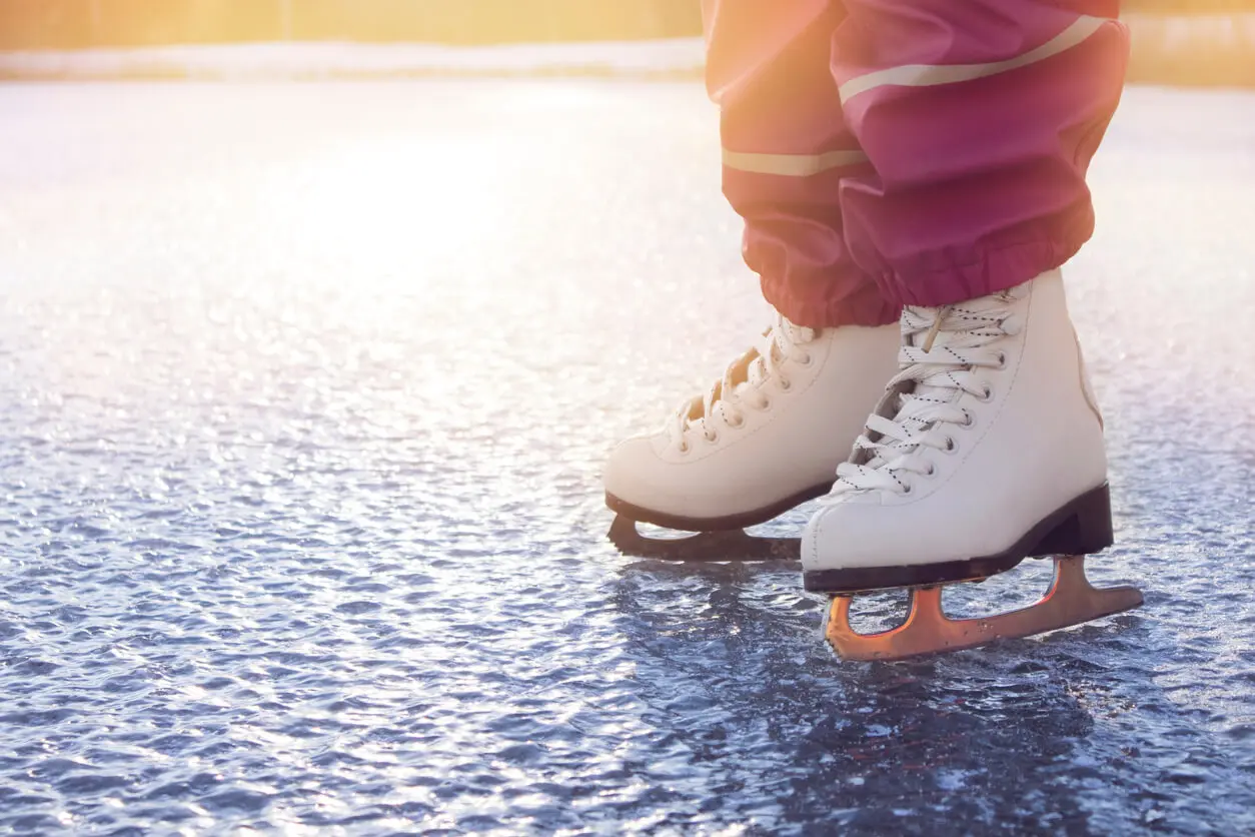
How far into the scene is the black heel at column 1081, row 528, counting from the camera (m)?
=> I'd say 1.517 m.
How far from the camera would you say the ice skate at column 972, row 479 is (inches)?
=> Roughly 58.4 in from the viewpoint.
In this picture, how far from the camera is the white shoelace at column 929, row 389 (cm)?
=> The camera is 151.1 cm from the white shoelace at column 929, row 389.
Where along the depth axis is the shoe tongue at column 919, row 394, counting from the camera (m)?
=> 1.514 m or so.
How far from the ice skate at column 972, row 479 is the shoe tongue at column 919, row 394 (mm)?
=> I get 66 mm.
